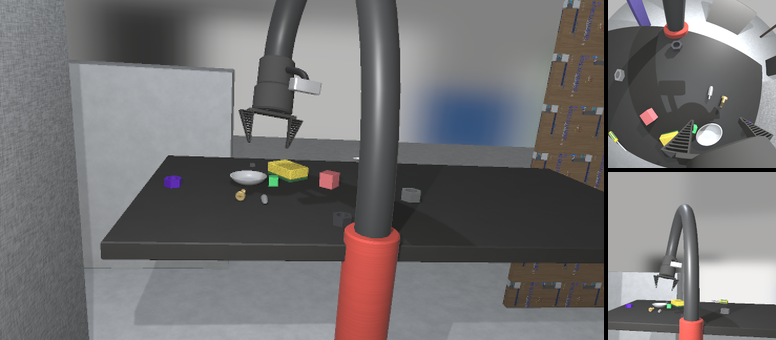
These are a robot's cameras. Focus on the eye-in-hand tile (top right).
1. Tell me the distance between the plug at pixel (710, 91) and the nut at pixel (676, 43).
As the crow flies, the plug at pixel (710, 91) to the nut at pixel (676, 43) is 18.0 cm.
2. How far away does the plug at pixel (710, 91) sit from the point where this was shot?
The distance from the camera to the plug at pixel (710, 91) is 20.6 cm.
3. Now find how far the block at pixel (648, 116) is from the spot at pixel (730, 28).
In the real scene, the spot at pixel (730, 28) and the block at pixel (648, 116) are separated by 179.2 cm, point to point.
4. From the camera, how far is the nut at pixel (676, 43)?
The distance between the lens and the nut at pixel (676, 43) is 21.9 cm.
5. Report the point-to-point distance between the spot at pixel (743, 55) and the bolt at pixel (723, 100).
A straight line from the spot at pixel (743, 55) to the bolt at pixel (723, 100) would be 20.9 cm long.
